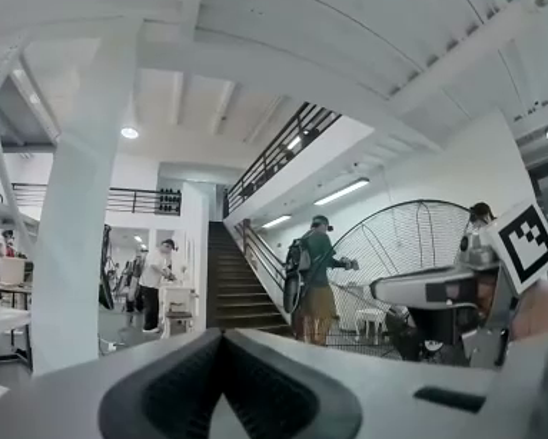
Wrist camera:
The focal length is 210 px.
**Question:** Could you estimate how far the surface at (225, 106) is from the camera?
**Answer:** 6.32 m.

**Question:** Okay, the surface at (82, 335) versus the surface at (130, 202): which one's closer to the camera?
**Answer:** The surface at (82, 335).

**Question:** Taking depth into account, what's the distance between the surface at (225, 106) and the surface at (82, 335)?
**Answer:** 7.11 m.

